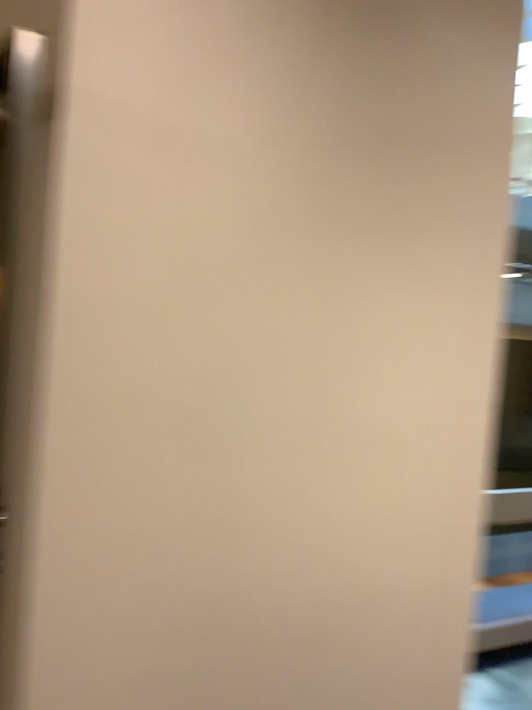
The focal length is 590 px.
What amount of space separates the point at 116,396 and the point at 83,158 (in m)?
0.62

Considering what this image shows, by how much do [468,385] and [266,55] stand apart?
4.18 feet

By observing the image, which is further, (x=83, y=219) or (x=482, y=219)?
(x=482, y=219)

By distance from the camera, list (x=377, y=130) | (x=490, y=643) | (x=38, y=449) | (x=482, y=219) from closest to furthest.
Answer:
(x=38, y=449), (x=377, y=130), (x=482, y=219), (x=490, y=643)

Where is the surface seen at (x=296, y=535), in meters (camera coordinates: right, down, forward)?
(0.09, 0.57, 1.85)

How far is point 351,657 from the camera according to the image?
1.97 m

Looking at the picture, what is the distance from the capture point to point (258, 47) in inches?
66.4

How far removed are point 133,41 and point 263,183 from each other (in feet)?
1.62

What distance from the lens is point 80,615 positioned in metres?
1.57

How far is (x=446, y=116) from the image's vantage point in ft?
6.55

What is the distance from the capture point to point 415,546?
2.06 metres

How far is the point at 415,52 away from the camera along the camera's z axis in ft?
6.33

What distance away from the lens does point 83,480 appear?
1.55m

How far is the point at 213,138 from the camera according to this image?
5.41ft

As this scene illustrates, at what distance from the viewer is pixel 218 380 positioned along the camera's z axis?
170 centimetres

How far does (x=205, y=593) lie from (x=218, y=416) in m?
0.52

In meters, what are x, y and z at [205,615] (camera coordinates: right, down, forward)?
(-0.18, 0.77, 1.73)

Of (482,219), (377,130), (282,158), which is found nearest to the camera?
(282,158)

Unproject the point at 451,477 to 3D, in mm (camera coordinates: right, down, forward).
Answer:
(656, 441, 2109)

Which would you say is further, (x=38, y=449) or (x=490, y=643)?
(x=490, y=643)

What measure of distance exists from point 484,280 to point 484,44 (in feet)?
2.64

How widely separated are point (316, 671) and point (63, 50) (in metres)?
1.95

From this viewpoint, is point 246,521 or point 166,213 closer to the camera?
point 166,213
